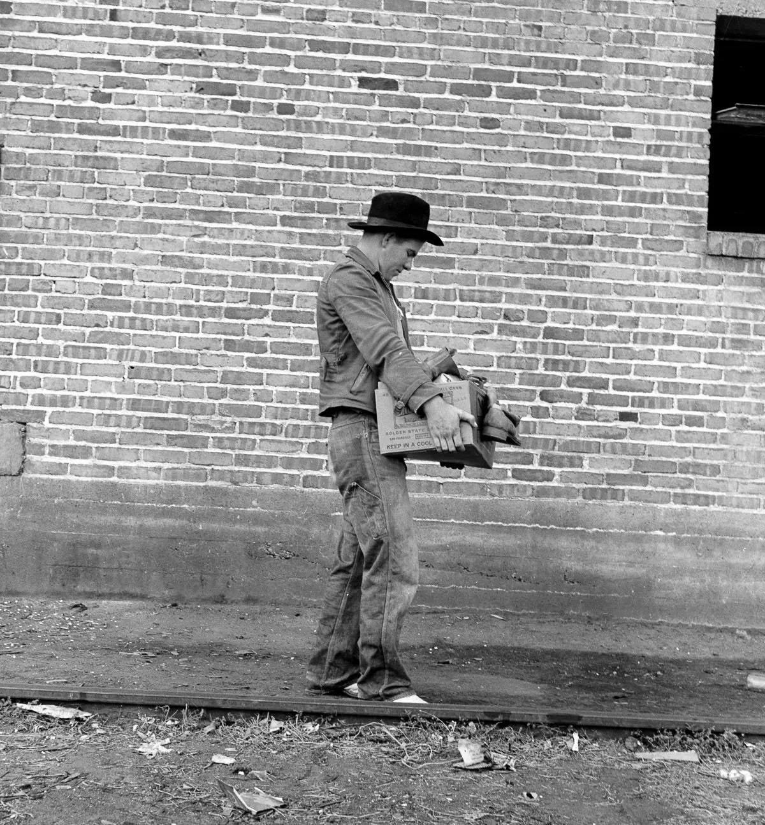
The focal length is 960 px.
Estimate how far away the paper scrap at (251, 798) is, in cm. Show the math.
Edges: (218, 780), (281, 806)
True size ≈ 23.6 cm
Apparent size = √((281 - 218)² + (806 - 780)²) = 68 px
Depth = focal length · true size / apparent size = 960 · 23.6 / 68 = 333.2 cm
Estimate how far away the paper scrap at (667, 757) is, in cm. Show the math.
Edges: (634, 755), (699, 756)
True size ≈ 26.5 cm
Apparent size = √((699 - 634)² + (756 - 755)²) = 65 px
Depth = focal length · true size / apparent size = 960 · 26.5 / 65 = 391.4 cm
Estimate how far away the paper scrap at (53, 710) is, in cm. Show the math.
Edges: (16, 705), (91, 717)
True size ≈ 31.8 cm
Apparent size = √((91 - 16)² + (717 - 705)²) = 76 px
Depth = focal length · true size / apparent size = 960 · 31.8 / 76 = 401.7 cm
